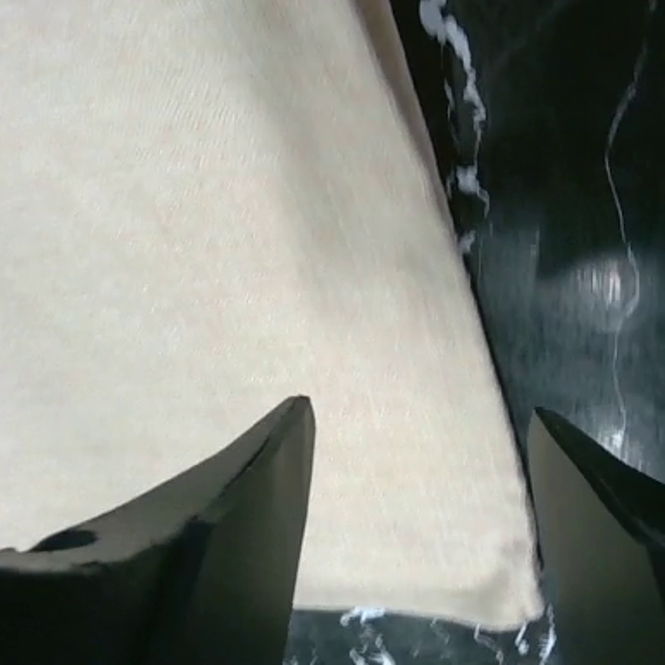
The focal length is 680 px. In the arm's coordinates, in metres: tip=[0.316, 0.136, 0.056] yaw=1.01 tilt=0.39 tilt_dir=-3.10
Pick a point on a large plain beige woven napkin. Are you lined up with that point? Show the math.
Large plain beige woven napkin: pixel (155, 211)
Where the gripper would land: (455, 324)
Offset right in the image ≈ -0.084 m
Offset up in the image ≈ 0.026 m
Image right, in the arm's axes = (cos(yaw), sin(yaw)) = (cos(1.01), sin(1.01)) = (0.532, 0.847)
Image up, in the arm's axes = (-sin(yaw), cos(yaw)) = (-0.847, 0.532)
Move = offset right × image right + offset up × image up = -0.084 × (0.532, 0.847) + 0.026 × (-0.847, 0.532) = (-0.067, -0.057) m
Target = tip + move = (0.316, 0.136) + (-0.067, -0.057) = (0.249, 0.079) m
Length of the move = √((-0.067)² + (-0.057)²) = 0.088 m
Lined up (within 0.02 m)? 0.088 ≥ 0.02, so no
